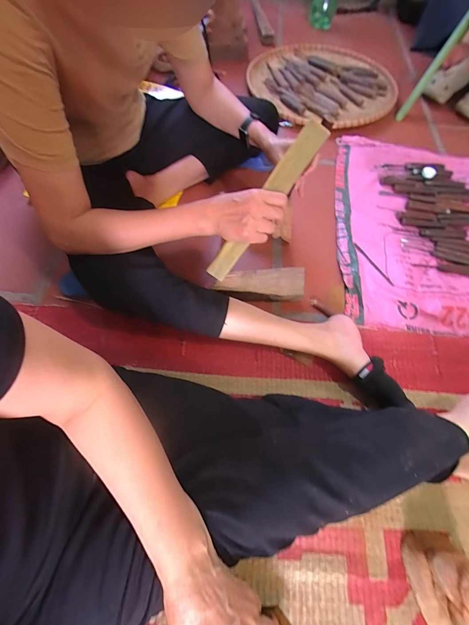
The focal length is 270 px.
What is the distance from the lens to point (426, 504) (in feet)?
1.48

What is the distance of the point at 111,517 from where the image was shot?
308mm

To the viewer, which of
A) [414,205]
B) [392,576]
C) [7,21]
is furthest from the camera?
[414,205]

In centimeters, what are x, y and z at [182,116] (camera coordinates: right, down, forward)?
(-12.3, -46.9, 64.8)

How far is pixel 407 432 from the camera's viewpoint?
37.1cm

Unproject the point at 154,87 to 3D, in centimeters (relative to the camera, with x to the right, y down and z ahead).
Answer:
(-24.1, -67.4, 81.3)

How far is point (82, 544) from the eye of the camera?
0.29m

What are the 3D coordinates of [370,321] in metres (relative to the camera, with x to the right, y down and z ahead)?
(0.288, 0.018, 0.575)

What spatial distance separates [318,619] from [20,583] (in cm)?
40.3

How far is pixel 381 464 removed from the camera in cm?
34.1

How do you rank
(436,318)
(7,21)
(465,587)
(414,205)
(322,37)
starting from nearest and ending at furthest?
(7,21) → (465,587) → (436,318) → (414,205) → (322,37)

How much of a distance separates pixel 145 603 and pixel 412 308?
64.7cm

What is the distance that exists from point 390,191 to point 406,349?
1.475 ft

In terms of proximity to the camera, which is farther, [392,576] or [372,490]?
[392,576]

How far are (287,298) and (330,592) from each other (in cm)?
48.6

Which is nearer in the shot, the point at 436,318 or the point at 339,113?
the point at 436,318

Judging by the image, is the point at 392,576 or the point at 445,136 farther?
the point at 445,136

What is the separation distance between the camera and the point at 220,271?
1.500ft

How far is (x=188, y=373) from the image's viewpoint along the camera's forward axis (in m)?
0.53

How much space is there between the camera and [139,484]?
268 mm

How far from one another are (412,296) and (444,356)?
0.14m

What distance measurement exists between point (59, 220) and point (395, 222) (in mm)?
741

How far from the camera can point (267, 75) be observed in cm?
96.0
